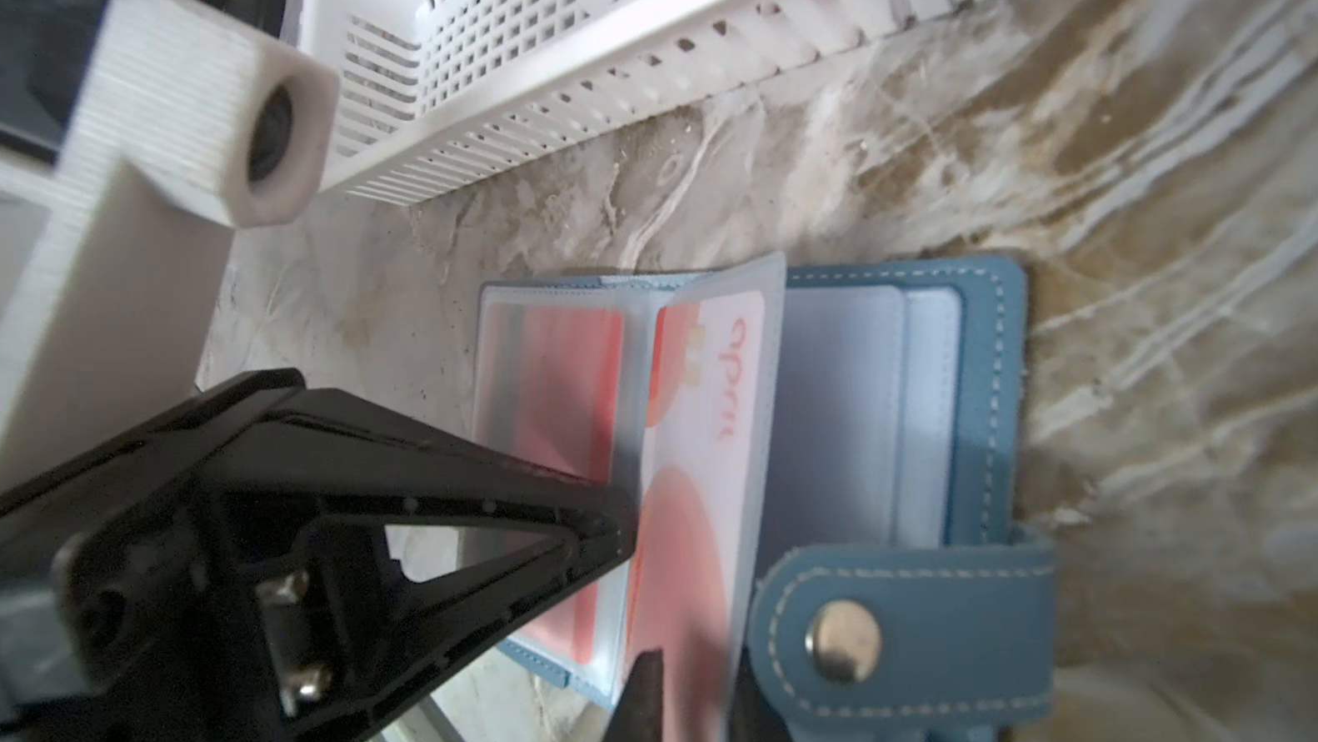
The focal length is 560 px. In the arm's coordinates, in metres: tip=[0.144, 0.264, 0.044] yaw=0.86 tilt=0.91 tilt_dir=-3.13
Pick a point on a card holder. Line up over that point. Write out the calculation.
Card holder: at (988, 400)
Going straight down, the gripper lands at: (688, 681)
Error right in the image ≈ 0.044 m
Error up in the image ≈ 0.043 m
Image right, in the arm's axes = (cos(yaw), sin(yaw)) = (cos(0.86), sin(0.86)) = (0.652, 0.758)
Image up, in the arm's axes = (-sin(yaw), cos(yaw)) = (-0.758, 0.652)
Move = error right × image right + error up × image up = 0.044 × (0.652, 0.758) + 0.043 × (-0.758, 0.652) = (-0.004, 0.061) m
New position = tip + move = (0.144, 0.264) + (-0.004, 0.061) = (0.140, 0.325) m
Length of the move = √((-0.004)² + 0.061²) = 0.061 m
Lined up before the move (within 0.02 m)? 0.061 ≥ 0.02, so no
